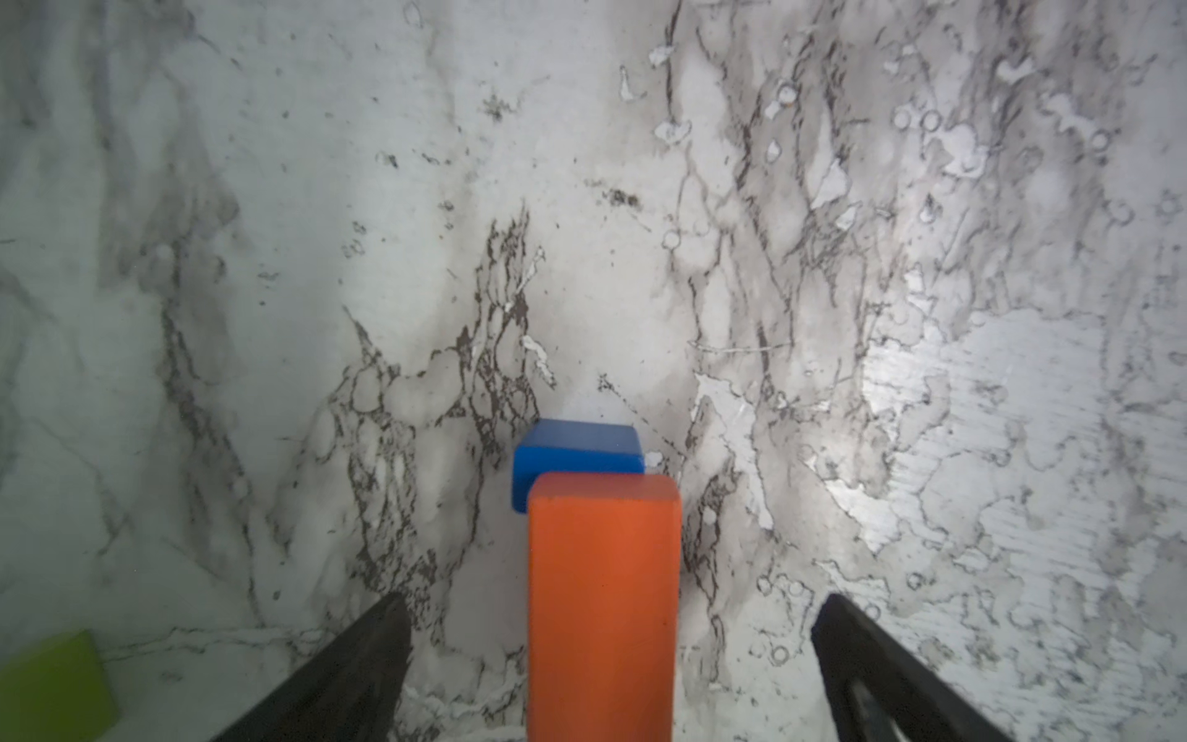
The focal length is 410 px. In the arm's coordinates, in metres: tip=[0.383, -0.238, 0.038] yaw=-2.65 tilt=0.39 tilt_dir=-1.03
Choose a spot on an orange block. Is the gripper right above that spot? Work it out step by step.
Orange block: pixel (603, 579)
Going straight down, the gripper lands at: (607, 620)
Gap right in the image ~ -0.001 m
Gap up in the image ~ 0.017 m
Image right, in the arm's axes = (cos(yaw), sin(yaw)) = (cos(-2.65), sin(-2.65)) = (-0.882, -0.472)
Image up, in the arm's axes = (-sin(yaw), cos(yaw)) = (0.472, -0.882)
Move = gap right * image right + gap up * image up = -0.001 * (-0.882, -0.472) + 0.017 * (0.472, -0.882) = (0.009, -0.015) m
Target = tip + move = (0.383, -0.238) + (0.009, -0.015) = (0.392, -0.253) m
Distance to move = sqrt(0.009**2 + (-0.015)**2) = 0.017 m
Lined up (within 0.02 m)? 0.017 < 0.02, so yes
